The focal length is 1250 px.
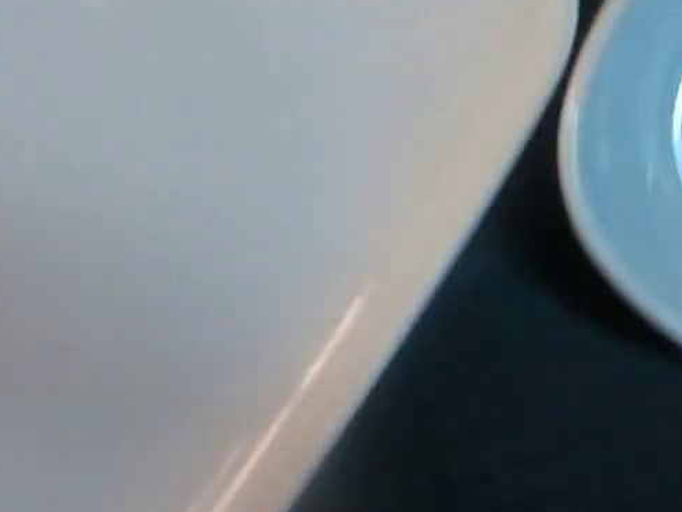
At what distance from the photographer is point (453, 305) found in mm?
271

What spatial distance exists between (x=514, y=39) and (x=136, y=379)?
0.339 feet

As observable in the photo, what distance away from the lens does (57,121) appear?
0.824 ft

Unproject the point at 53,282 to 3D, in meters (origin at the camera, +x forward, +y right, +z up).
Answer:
(0.256, -0.055, -0.005)

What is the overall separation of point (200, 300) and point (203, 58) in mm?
48

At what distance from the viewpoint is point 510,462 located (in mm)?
279

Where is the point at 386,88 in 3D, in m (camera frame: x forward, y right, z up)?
(0.259, 0.009, 0.034)

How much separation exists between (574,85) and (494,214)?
32 mm

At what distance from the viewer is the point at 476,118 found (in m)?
0.263

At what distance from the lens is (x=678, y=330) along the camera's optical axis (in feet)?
0.872

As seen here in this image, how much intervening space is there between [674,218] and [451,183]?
0.052 m

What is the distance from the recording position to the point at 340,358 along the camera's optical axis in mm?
266

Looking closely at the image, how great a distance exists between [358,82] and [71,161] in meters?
0.057

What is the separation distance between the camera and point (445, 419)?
10.84 inches

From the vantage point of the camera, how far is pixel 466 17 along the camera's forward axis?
0.850 ft

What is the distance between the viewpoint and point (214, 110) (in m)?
0.255

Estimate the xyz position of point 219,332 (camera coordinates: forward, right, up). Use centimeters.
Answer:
(26.2, -2.4, -1.5)

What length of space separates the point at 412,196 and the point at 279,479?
6.5 centimetres
